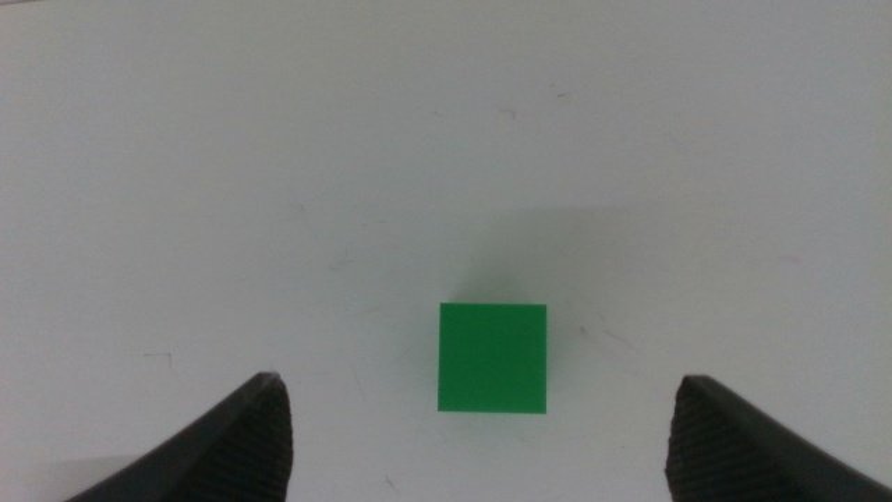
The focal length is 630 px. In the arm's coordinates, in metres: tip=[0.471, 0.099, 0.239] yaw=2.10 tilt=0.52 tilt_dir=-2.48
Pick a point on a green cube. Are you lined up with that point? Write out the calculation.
Green cube: at (491, 333)
Where the gripper would land: (489, 381)
Gap right in the picture: about 0.001 m
Gap up in the picture: about 0.021 m
Picture right, in the arm's axes = (cos(yaw), sin(yaw)) = (cos(2.10), sin(2.10)) = (-0.505, 0.863)
Picture up, in the arm's axes = (-sin(yaw), cos(yaw)) = (-0.863, -0.505)
Move = gap right * picture right + gap up * picture up = 0.001 * (-0.505, 0.863) + 0.021 * (-0.863, -0.505) = (-0.019, -0.010) m
New position = tip + move = (0.471, 0.099) + (-0.019, -0.010) = (0.452, 0.089) m
Length of the move = sqrt((-0.019)^2 + (-0.010)^2) = 0.021 m
Lined up (within 0.02 m)? 0.021 >= 0.02, so no
